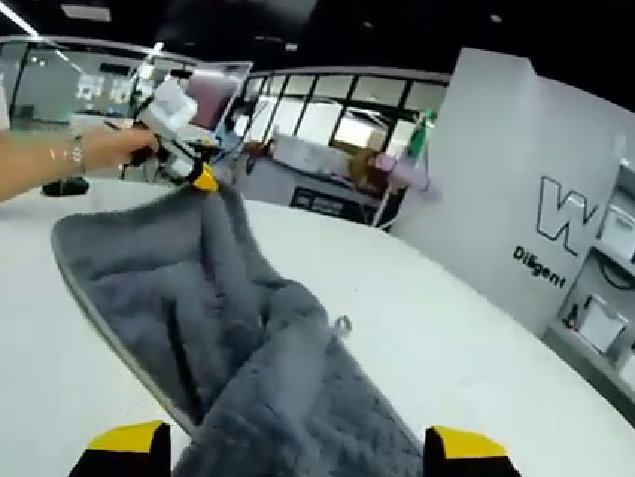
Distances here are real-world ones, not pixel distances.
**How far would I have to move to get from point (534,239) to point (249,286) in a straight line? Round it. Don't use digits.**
two hundred fifty-four centimetres

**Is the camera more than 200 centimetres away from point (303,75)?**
yes

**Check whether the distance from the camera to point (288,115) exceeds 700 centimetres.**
no

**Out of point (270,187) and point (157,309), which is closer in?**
point (157,309)

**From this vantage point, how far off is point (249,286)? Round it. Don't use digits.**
thirty-four centimetres

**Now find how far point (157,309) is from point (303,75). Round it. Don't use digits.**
six hundred twenty-one centimetres

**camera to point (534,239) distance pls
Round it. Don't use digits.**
two hundred eleven centimetres

